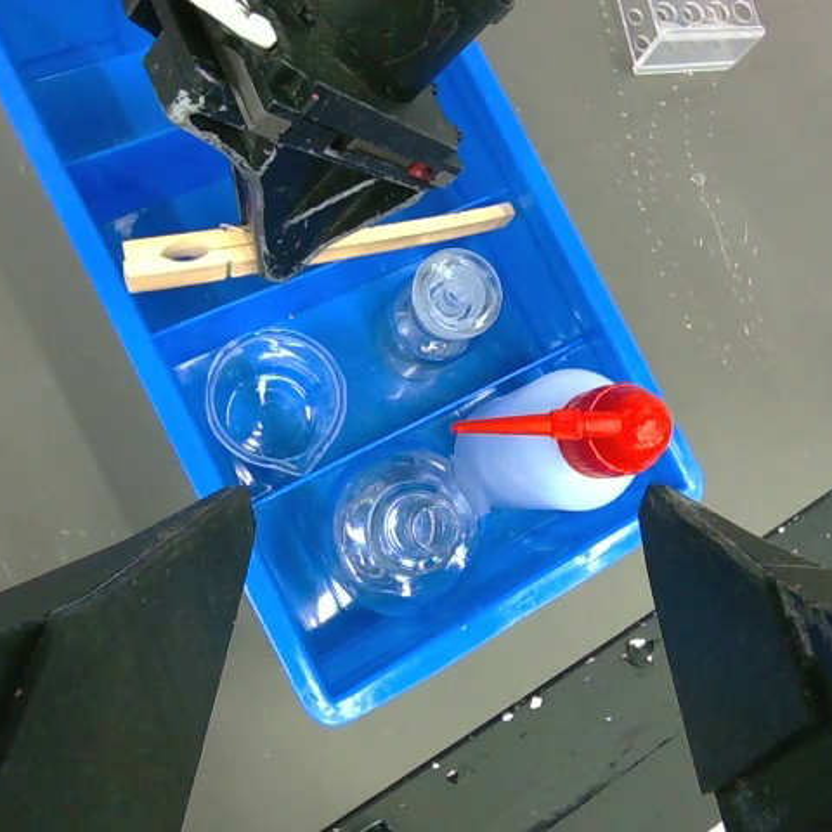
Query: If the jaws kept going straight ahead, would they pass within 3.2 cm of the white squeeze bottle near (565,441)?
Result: Nope.
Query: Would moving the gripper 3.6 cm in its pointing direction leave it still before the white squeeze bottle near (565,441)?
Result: Yep.
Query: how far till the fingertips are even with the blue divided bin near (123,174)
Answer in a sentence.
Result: Looking down the gripper's axis, the fingertips are behind the blue divided bin near (123,174) by 20 cm.
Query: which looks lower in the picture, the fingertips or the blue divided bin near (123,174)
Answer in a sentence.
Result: The fingertips are lower in the picture.
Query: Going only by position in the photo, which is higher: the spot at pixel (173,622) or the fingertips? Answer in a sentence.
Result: In the photo, the fingertips appear higher than the spot at pixel (173,622).
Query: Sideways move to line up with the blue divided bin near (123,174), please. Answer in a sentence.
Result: To be in line with the blue divided bin near (123,174), the fingertips should slide 15 cm to the left.
